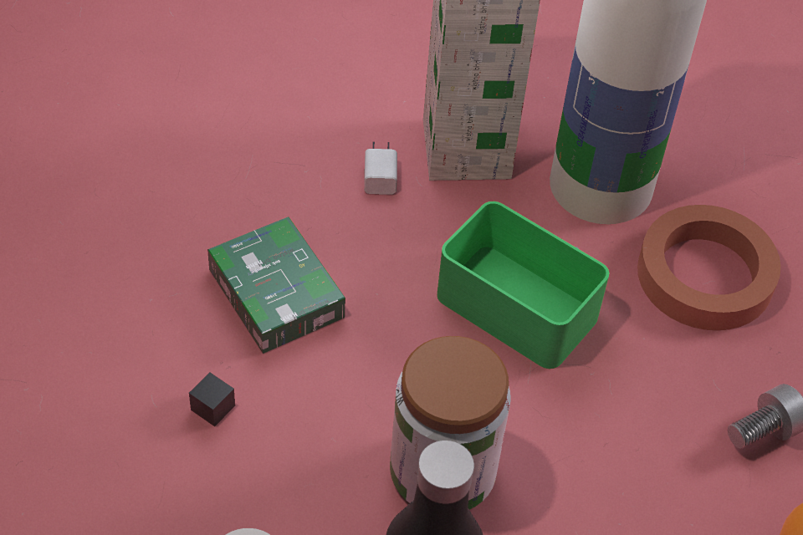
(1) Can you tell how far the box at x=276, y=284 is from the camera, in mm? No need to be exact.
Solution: 1132
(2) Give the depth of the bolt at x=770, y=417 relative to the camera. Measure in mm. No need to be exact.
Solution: 1079
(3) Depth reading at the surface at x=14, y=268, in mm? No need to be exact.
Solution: 1164
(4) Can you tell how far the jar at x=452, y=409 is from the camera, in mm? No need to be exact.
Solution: 958
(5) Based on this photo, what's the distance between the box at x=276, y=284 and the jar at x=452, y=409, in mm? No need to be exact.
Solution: 231
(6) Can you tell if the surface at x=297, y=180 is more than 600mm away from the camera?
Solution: yes
